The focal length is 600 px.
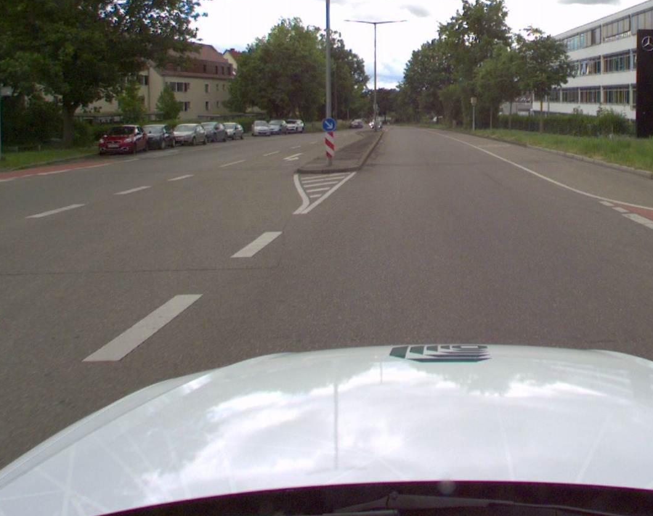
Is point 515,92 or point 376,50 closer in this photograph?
point 515,92

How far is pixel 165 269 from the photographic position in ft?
22.9

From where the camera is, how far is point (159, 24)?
32997mm

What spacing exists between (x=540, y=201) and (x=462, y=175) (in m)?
4.99

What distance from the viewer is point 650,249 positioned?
21.4 feet

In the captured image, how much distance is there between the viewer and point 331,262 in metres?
6.87

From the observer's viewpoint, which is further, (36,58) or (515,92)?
(515,92)

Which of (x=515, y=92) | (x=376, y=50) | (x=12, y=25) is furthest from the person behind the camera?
(x=376, y=50)

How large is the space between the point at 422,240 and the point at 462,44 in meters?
50.3

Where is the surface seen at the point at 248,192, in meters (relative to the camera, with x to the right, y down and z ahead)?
(-1.62, -1.48, 13.75)

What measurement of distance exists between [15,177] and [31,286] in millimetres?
15371

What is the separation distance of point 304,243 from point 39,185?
11691 mm

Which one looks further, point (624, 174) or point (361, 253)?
point (624, 174)

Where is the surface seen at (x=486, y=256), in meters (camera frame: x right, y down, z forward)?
(1.81, 0.00, 6.65)

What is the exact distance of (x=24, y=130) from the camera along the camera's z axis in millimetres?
42539

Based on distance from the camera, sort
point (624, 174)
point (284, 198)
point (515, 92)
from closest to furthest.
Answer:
1. point (284, 198)
2. point (624, 174)
3. point (515, 92)

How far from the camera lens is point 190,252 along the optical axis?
782cm

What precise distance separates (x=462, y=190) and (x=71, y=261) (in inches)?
295

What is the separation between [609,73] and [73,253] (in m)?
68.8

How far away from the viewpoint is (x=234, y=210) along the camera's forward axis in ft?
35.9

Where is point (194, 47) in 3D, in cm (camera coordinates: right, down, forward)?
(-798, -1266, 3673)

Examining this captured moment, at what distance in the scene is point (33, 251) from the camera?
8249mm

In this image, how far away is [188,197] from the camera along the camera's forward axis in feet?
42.9
